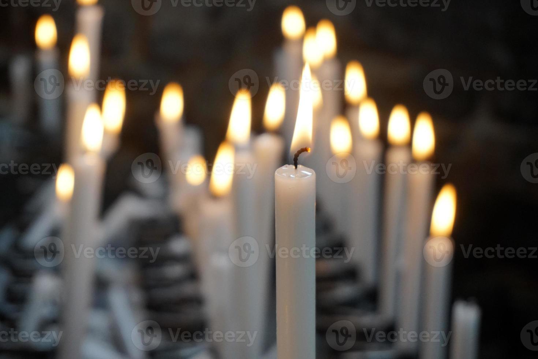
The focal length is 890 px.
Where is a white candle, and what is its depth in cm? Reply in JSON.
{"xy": [416, 227], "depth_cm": 65.1}
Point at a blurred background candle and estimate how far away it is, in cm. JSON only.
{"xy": [394, 206], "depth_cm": 70.8}
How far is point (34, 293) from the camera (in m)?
0.660
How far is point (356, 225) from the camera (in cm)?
73.0
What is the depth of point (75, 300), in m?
0.584
